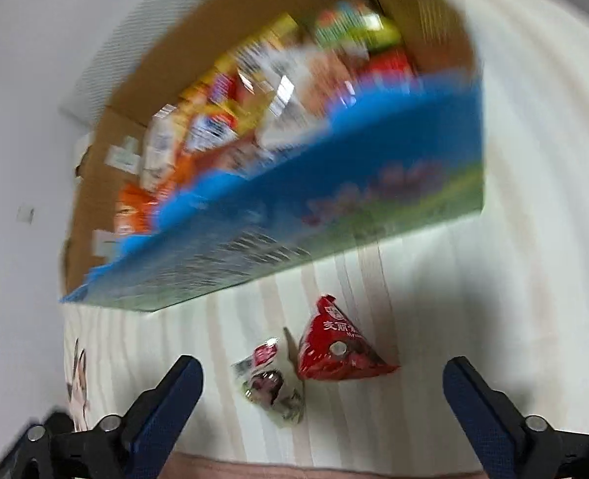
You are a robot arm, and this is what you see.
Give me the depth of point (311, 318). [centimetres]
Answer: 18.9
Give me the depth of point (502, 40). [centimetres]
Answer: 16.3
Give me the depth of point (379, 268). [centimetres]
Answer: 18.5
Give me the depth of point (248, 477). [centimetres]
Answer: 20.5
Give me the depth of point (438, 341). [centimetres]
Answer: 15.5
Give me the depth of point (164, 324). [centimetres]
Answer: 27.2
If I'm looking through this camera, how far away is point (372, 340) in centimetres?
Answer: 17.5
